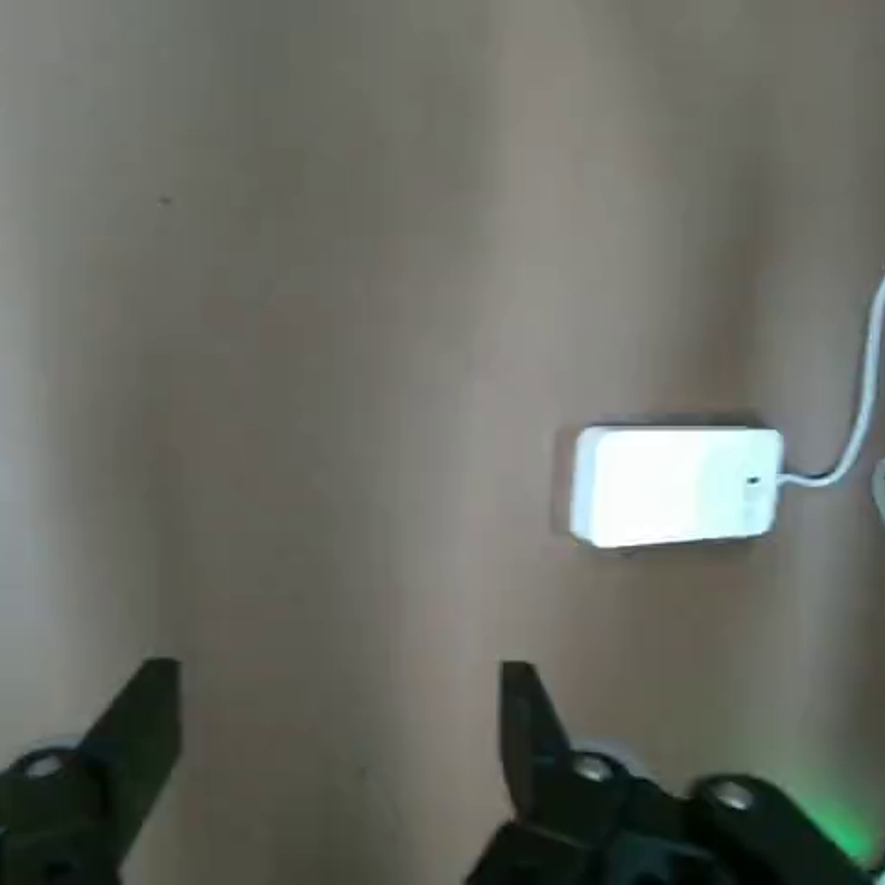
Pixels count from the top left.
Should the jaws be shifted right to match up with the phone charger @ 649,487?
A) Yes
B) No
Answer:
A) Yes
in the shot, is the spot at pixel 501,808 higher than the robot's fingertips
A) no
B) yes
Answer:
A) no
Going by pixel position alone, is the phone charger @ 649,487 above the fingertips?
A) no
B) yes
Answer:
B) yes
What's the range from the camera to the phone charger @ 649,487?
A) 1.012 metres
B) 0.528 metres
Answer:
B) 0.528 metres
